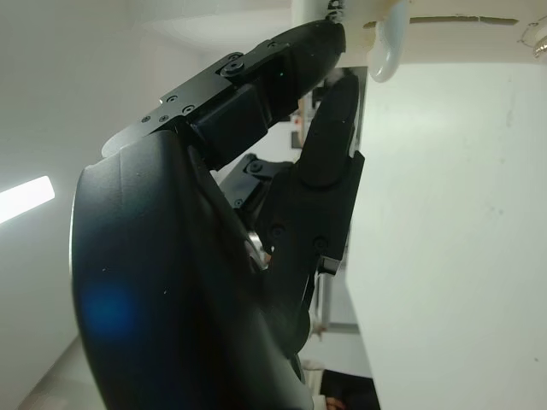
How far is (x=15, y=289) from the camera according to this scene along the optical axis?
236.0cm

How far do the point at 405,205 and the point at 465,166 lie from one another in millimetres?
158

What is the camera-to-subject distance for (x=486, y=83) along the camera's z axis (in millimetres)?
226

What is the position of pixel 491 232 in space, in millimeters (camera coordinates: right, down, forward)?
(208, 32, 233)

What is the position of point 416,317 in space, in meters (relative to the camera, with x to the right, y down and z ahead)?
(0.234, 0.186, 0.396)

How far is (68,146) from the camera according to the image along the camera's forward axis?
2.670 meters

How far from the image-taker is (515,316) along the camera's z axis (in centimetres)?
20.7

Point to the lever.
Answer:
[385, 47]

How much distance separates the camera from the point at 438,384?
1.094 feet

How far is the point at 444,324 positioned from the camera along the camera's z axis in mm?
317

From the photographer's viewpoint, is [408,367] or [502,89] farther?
[408,367]

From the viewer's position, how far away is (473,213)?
25.7 centimetres

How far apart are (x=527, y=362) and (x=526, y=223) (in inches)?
4.41

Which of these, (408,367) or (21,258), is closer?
(408,367)

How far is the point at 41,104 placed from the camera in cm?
242.0

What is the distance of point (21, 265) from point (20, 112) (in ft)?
4.718

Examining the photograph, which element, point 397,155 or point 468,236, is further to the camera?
point 397,155

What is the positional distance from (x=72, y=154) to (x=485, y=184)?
133.98 inches
